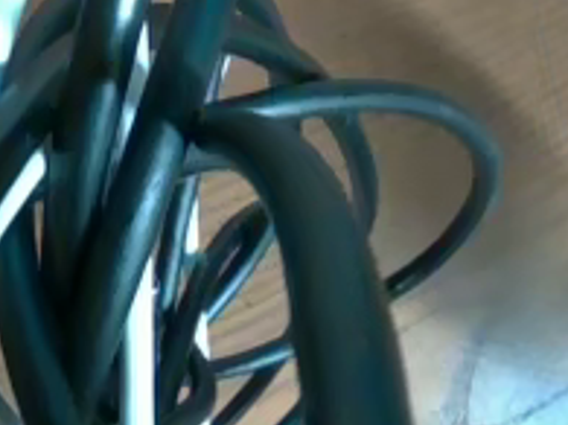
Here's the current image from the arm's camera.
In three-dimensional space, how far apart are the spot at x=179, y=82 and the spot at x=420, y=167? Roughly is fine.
The spot at x=420, y=167 lies at a distance from the spot at x=179, y=82 of about 28 centimeters.
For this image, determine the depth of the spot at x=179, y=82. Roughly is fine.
The camera is separated from the spot at x=179, y=82 by 9 centimeters.
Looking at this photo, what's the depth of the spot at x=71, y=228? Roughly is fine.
The scene depth at the spot at x=71, y=228 is 9 centimeters.
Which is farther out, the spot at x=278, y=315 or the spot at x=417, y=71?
Measured from the camera, the farther of the spot at x=278, y=315 and the spot at x=417, y=71 is the spot at x=417, y=71.
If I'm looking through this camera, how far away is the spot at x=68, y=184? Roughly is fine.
The camera is separated from the spot at x=68, y=184 by 9 centimeters.
